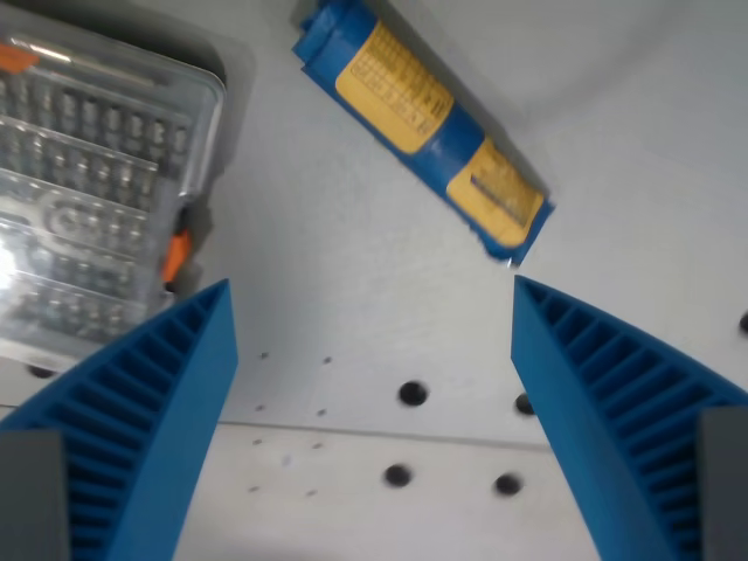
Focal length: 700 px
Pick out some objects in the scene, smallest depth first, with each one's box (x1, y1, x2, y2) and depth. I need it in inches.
1. blue battery pack: [293, 0, 553, 264], 12.1 in
2. clear plastic case: [0, 5, 224, 369], 13.0 in

